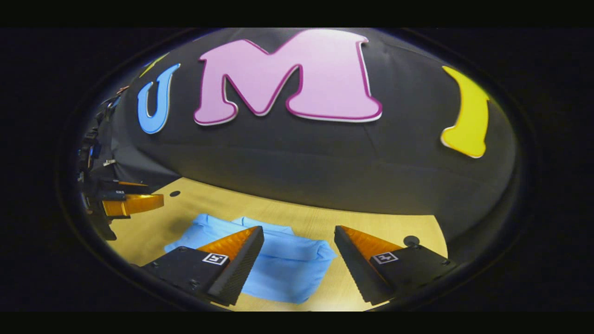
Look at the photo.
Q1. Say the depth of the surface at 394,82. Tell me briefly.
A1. Maybe 0.163 m.

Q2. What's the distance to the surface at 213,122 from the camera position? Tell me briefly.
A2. Estimated at 0.279 m.

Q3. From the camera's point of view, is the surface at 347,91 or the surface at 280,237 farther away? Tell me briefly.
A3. That's the surface at 280,237.

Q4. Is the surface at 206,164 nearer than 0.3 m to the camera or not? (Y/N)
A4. N

